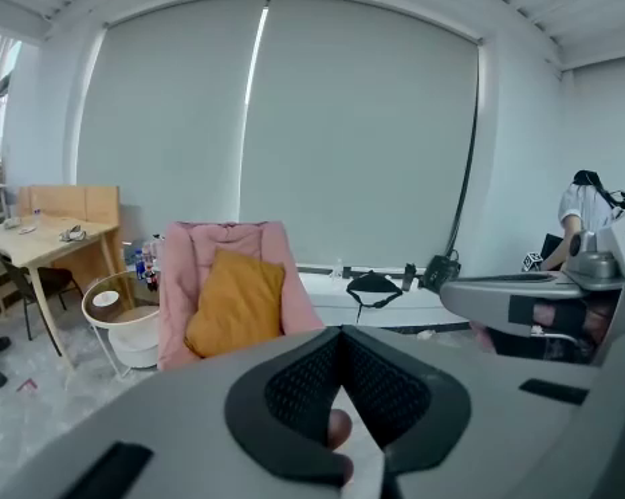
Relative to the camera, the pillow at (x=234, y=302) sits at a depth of 0.81 m.
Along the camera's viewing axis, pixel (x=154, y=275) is 1.03 m out.
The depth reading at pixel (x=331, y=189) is 1.36 m.
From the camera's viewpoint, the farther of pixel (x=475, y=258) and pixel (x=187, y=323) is pixel (x=475, y=258).
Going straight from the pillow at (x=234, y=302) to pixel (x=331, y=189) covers 0.96 m.
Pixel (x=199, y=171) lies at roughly 1.30 m from the camera.
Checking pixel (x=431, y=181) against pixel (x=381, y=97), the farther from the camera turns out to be pixel (x=431, y=181).
